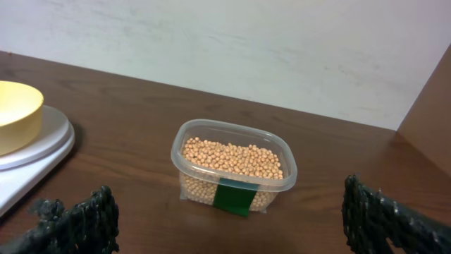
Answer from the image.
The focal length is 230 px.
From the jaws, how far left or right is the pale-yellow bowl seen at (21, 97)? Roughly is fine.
0.27 m left.

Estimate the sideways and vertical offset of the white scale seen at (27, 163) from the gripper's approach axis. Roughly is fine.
0.23 m left; 0.08 m down.

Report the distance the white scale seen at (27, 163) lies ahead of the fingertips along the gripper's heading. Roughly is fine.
Roughly 0.15 m.

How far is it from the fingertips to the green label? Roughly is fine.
Roughly 0.19 m.

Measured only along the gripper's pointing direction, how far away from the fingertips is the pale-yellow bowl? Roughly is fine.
Roughly 0.22 m.

